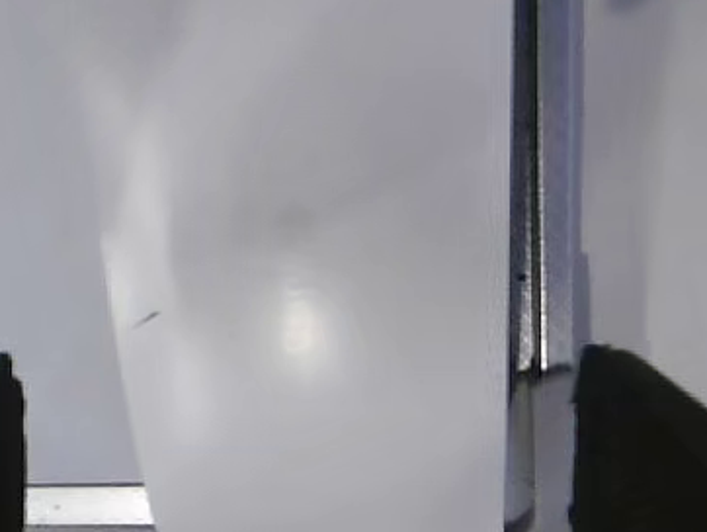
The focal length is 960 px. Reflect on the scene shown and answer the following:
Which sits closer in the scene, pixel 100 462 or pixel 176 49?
pixel 176 49

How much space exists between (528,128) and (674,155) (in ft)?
0.096

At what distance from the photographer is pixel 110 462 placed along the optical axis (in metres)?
0.200

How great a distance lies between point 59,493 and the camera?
0.668 feet

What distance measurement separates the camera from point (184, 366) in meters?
0.150

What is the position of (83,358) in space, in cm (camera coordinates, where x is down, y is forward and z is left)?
(1.8, 18.9, 5.4)

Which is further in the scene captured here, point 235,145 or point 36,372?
point 36,372

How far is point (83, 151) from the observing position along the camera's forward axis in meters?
0.168

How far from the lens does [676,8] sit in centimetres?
15.8

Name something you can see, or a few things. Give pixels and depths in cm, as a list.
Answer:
- eraser (301, 171): 13.3 cm

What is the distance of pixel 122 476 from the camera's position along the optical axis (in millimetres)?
201

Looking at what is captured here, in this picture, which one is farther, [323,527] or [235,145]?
[323,527]

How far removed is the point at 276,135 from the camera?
13.2cm

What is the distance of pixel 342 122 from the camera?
130mm

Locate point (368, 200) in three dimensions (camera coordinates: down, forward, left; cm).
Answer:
(-0.9, 13.4, -0.2)

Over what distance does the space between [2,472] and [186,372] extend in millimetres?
42

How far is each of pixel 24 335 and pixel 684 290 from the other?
12.6cm

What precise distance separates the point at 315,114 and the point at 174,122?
2.0 cm
